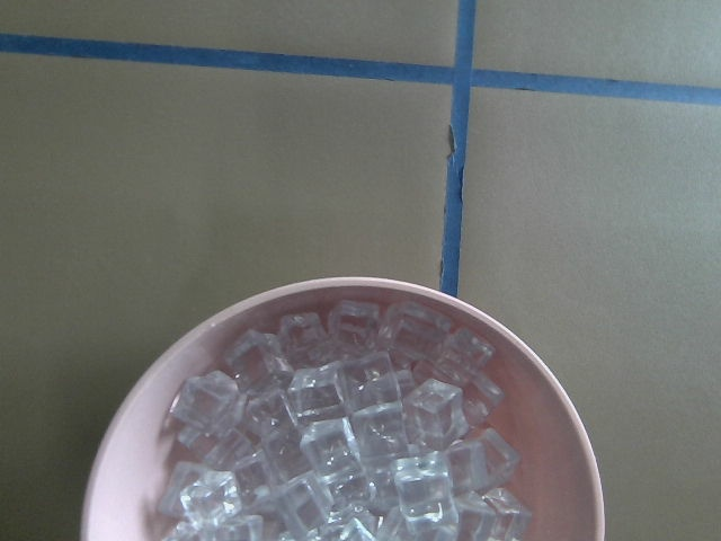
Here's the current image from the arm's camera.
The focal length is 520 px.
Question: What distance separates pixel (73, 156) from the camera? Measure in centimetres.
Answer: 28.9 cm.

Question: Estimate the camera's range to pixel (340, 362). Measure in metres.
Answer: 0.244 m.

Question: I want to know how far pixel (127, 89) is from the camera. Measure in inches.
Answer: 11.4 in.

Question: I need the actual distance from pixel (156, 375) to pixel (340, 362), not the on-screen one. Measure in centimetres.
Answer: 8.3 cm.

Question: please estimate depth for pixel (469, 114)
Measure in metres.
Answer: 0.301 m.

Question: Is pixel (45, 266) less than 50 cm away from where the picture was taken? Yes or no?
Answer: Yes.

